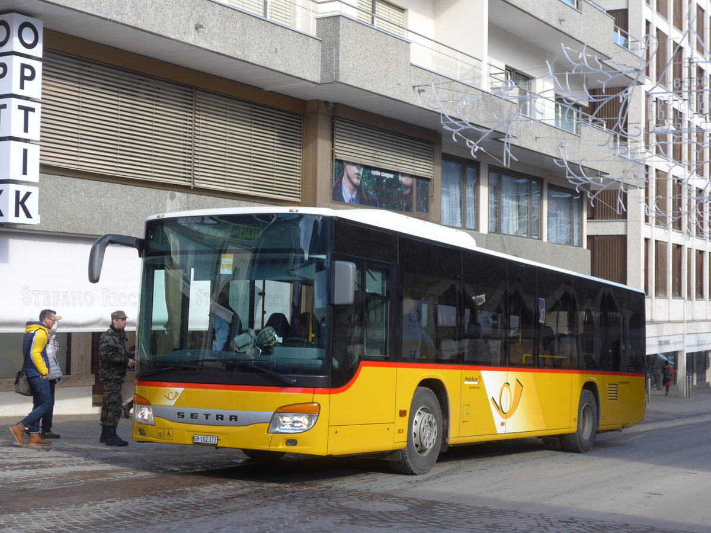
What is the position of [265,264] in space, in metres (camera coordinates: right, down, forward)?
(-0.91, -0.02, 9.27)

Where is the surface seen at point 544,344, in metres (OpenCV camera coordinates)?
(2.91, 1.20, 14.27)

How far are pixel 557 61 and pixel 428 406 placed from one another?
22115 mm

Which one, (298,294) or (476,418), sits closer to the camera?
(298,294)

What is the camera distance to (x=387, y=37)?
1994 cm

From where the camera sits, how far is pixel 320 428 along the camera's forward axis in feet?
29.7

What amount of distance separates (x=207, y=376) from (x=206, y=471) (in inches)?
75.0

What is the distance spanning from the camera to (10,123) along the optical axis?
46.0 ft

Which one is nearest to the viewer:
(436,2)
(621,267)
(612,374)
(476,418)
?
(476,418)

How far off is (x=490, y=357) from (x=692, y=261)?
129 ft

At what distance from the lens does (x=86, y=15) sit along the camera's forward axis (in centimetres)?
1462

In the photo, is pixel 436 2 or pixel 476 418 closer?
pixel 476 418

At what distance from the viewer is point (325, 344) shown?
29.9 feet

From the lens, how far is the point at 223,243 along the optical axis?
9492 millimetres

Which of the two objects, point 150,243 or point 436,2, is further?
point 436,2

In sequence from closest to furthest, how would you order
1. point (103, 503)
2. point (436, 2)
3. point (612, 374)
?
1. point (103, 503)
2. point (612, 374)
3. point (436, 2)

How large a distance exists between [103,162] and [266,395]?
331 inches

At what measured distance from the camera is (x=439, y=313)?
443 inches

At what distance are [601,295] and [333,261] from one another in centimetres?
872

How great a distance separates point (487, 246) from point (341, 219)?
17.5m

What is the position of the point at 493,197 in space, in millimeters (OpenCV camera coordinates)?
(4118, -2064, 27641)

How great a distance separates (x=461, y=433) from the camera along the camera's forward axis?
11672 millimetres

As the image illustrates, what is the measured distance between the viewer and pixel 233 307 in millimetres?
9250
